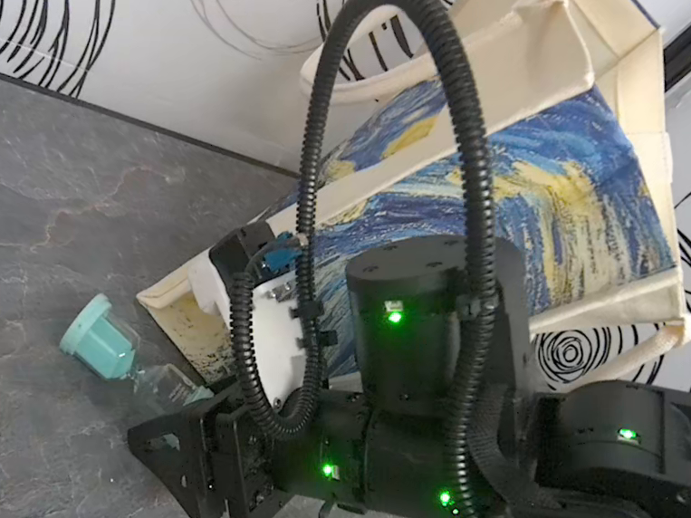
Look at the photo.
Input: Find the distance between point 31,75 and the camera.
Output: ~54.5 centimetres
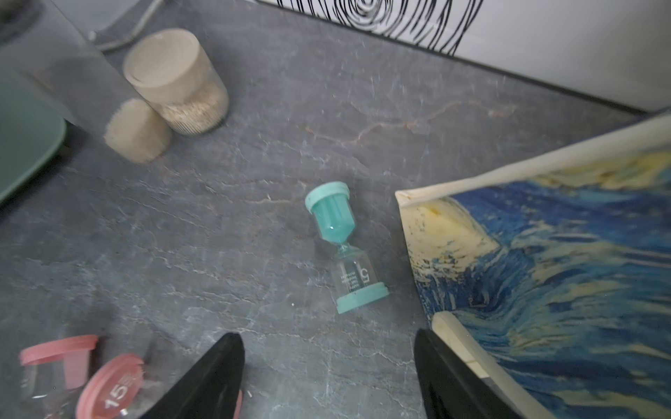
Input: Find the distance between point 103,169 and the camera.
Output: ~28.7 centimetres
